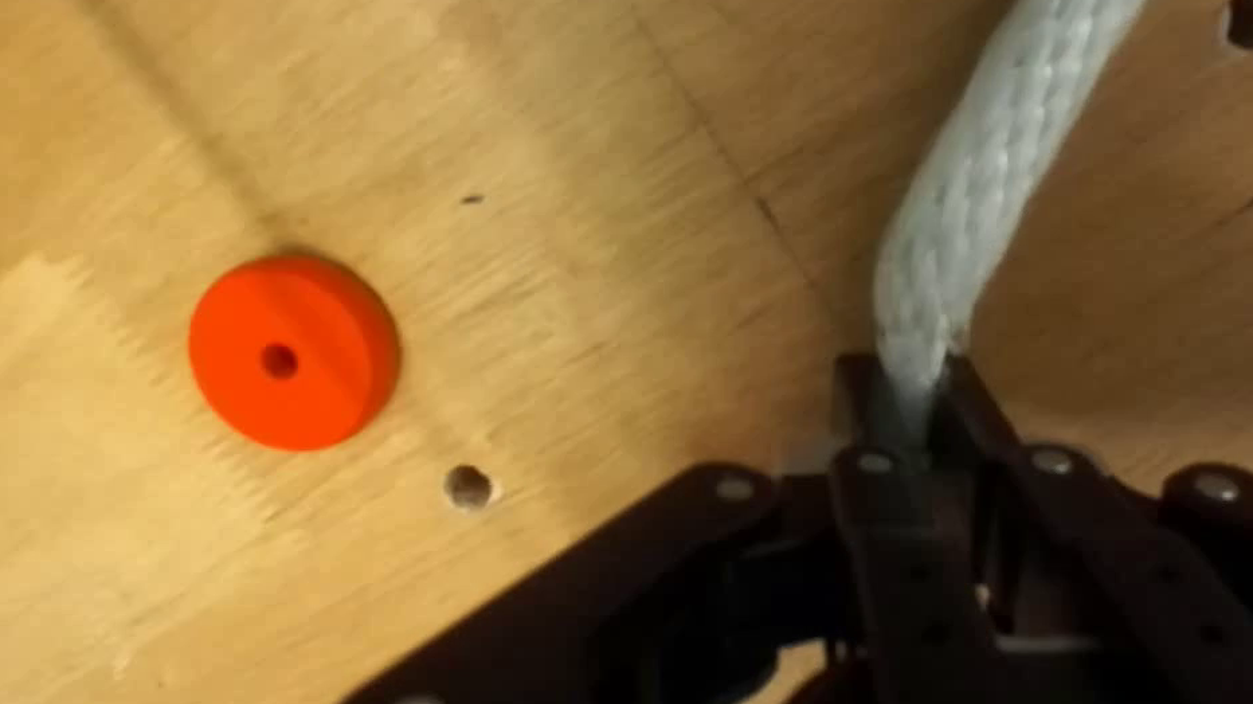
Can you estimate how wide the orange disc actually is?
approximately 1.5 inches

